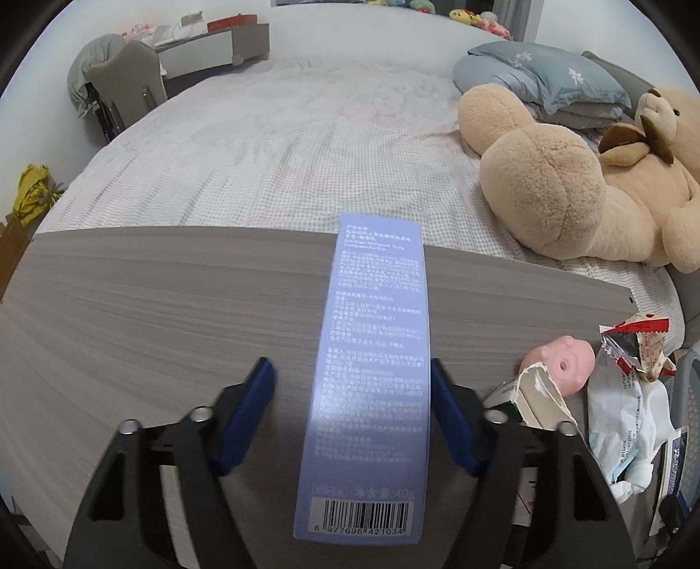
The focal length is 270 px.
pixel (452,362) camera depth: 0.132 meters
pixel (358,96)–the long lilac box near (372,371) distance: 0.818 meters
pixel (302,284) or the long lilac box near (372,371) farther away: Pixel (302,284)
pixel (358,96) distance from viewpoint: 0.638 meters
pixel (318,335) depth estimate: 0.136 meters
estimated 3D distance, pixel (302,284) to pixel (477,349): 0.106 meters
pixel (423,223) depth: 0.334 meters
